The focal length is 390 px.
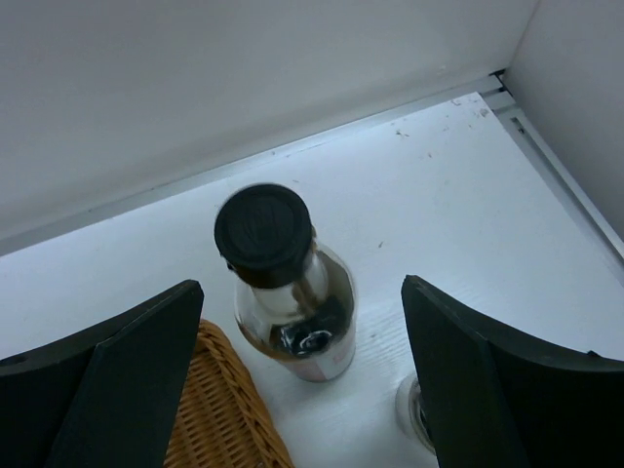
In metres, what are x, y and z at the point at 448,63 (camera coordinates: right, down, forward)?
(0.156, -0.202, 0.443)

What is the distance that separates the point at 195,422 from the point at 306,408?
0.309ft

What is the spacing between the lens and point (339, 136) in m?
0.447

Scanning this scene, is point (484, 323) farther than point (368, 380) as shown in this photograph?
No

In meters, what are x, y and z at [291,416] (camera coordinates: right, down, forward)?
(-0.019, 0.152, 0.324)

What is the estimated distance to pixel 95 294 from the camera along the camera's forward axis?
38.4 cm

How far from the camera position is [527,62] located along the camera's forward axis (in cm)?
45.1

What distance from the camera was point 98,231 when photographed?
1.365 ft

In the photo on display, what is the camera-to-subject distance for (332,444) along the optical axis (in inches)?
12.32

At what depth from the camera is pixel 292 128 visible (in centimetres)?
45.1

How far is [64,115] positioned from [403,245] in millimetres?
333

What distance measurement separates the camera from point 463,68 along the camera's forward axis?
458 mm

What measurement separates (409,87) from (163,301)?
425mm

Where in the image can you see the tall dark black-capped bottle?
(293, 323)

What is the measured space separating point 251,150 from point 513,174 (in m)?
0.293

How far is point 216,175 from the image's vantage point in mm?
440

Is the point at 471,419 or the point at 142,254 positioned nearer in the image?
the point at 471,419

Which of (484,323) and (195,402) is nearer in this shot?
(484,323)
